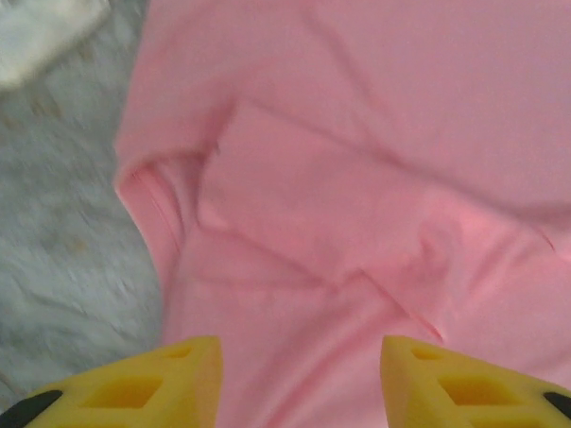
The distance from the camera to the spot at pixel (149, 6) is 0.200 m.
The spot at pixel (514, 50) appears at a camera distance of 0.221 m.
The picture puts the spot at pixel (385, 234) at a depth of 0.208 m.
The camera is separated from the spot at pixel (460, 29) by 0.218 m.
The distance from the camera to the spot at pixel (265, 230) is 0.202 m.
